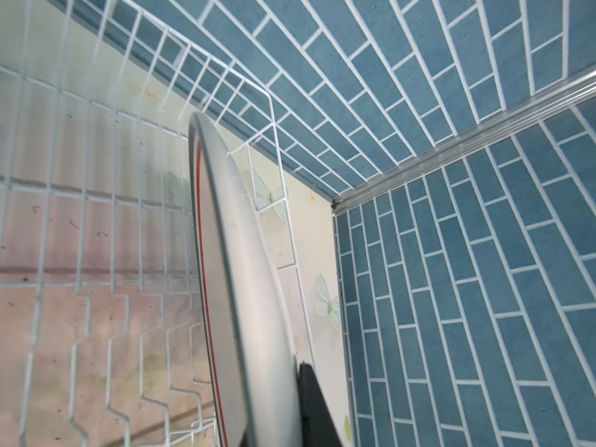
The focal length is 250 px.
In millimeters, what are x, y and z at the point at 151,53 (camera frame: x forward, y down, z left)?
(382, -243, 225)

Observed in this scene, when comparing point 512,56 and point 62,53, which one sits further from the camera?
point 512,56

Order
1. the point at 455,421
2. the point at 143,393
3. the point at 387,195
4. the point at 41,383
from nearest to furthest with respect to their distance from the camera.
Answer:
the point at 41,383
the point at 143,393
the point at 455,421
the point at 387,195

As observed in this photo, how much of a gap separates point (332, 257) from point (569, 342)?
38.8 centimetres

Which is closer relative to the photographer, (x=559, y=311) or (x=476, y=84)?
(x=559, y=311)

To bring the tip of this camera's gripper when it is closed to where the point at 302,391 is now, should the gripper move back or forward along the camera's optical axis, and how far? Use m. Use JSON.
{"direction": "back", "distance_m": 0.026}

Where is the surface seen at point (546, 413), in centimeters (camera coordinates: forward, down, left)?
(36.0, 25.0, -34.9)

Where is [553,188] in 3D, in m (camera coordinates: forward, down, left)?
(0.449, -0.055, -0.429)

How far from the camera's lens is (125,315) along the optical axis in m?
0.248

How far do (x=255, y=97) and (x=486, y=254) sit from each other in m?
0.494

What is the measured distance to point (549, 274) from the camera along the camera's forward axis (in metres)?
0.412

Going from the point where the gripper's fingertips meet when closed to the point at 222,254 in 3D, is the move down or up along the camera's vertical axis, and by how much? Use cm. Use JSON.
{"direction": "up", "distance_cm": 4.7}

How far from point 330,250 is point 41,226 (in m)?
0.493

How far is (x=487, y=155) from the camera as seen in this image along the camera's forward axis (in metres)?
0.533

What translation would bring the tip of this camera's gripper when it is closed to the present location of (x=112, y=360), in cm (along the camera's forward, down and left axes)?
(13.9, 7.1, 17.6)

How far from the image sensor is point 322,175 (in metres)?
0.646

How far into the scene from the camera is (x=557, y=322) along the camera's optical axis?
0.387 m

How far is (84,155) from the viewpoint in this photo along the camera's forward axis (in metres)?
0.267

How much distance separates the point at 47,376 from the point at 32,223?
0.128 m

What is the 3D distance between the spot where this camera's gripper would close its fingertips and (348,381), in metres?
0.563

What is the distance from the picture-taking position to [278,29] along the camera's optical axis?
0.368 metres

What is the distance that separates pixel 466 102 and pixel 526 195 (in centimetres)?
18.8

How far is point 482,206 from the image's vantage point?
50.6 centimetres

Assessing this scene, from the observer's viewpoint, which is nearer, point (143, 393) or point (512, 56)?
point (143, 393)

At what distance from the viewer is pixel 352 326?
1.982ft

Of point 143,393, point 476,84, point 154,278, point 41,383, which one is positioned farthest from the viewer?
point 476,84

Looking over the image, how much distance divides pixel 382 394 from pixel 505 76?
58.6 cm
